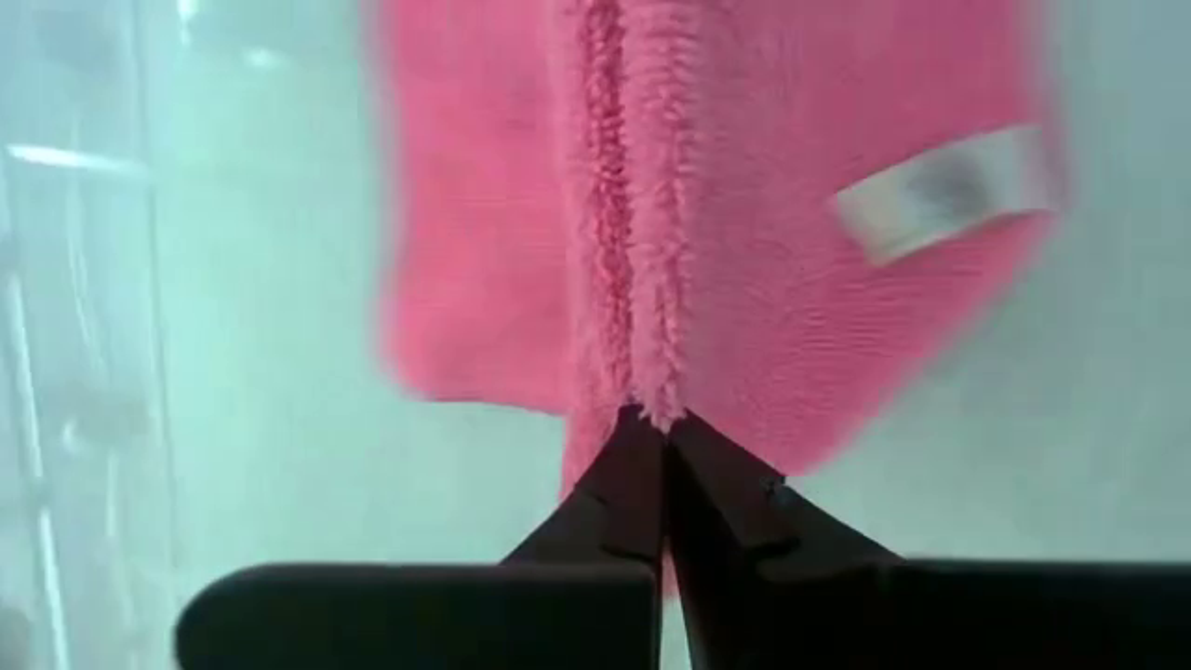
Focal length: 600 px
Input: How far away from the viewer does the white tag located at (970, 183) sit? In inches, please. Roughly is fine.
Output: Roughly 5 in.
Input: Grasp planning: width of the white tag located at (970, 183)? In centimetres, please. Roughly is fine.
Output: Around 2 cm, I'd say.
